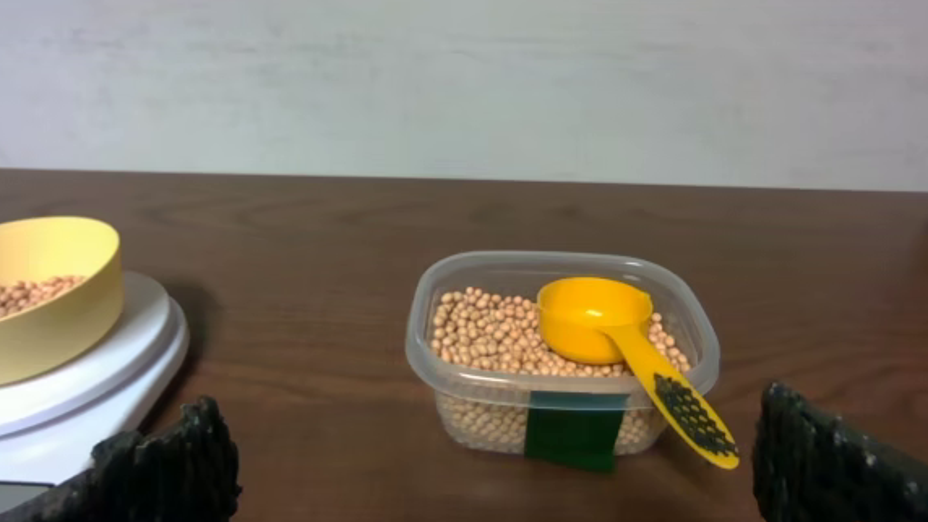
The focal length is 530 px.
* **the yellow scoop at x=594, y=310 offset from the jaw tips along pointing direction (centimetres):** 20.3
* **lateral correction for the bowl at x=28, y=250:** left
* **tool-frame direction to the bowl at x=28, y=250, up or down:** down
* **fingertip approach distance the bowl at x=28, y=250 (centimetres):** 22.7
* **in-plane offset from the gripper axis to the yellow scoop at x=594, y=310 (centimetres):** 6.5 right, 8.4 down
